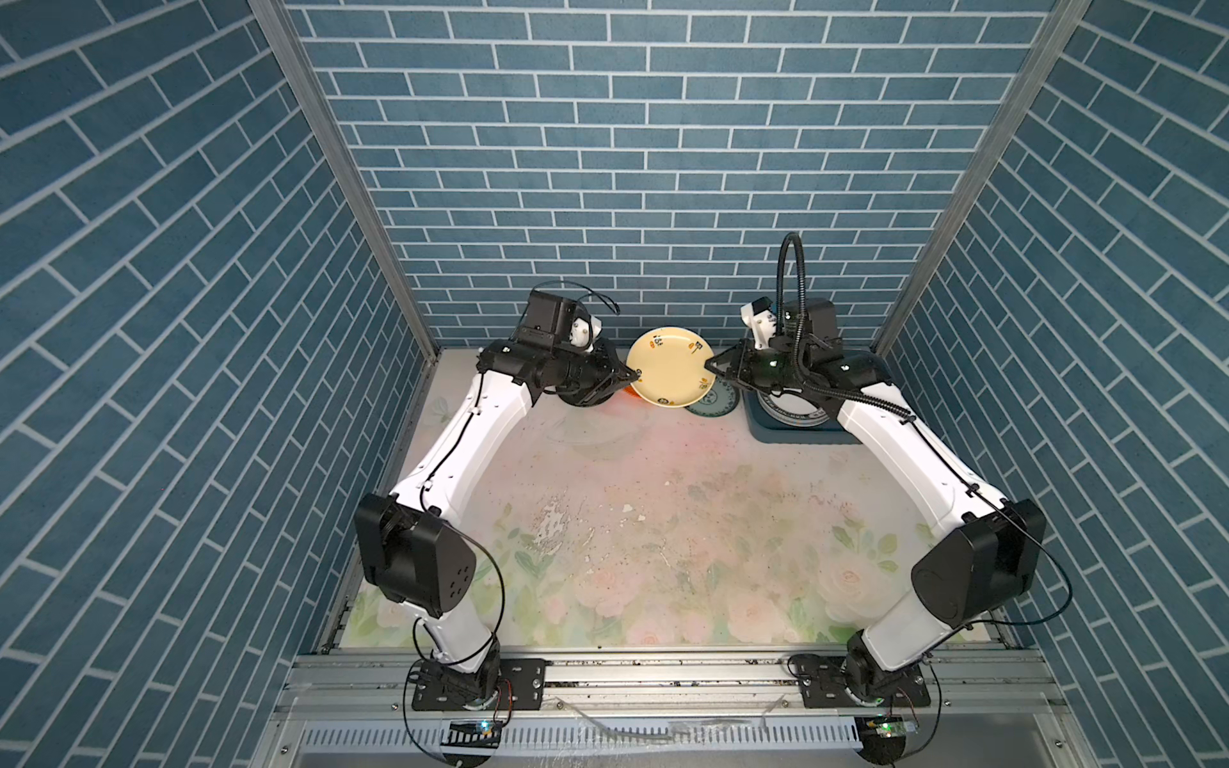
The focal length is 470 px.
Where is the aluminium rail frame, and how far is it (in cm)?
(1019, 713), 72.8 cm
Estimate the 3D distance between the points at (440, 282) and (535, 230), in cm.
29.2
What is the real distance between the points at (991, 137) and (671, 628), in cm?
105.2
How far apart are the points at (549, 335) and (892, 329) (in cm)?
96.6
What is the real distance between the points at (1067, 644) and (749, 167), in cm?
96.1
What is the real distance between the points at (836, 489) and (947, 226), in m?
0.60
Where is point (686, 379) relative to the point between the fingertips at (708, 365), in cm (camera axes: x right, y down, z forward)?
-3.7, 2.4, 0.0
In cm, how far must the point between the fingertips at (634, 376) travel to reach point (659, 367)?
4.7
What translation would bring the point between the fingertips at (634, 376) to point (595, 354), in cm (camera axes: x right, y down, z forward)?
-5.8, -3.2, -7.7
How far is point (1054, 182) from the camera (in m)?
0.76
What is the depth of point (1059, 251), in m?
0.75
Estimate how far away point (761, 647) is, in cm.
81.5
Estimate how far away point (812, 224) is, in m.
1.01
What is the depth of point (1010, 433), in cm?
83.8
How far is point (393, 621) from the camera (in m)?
0.82
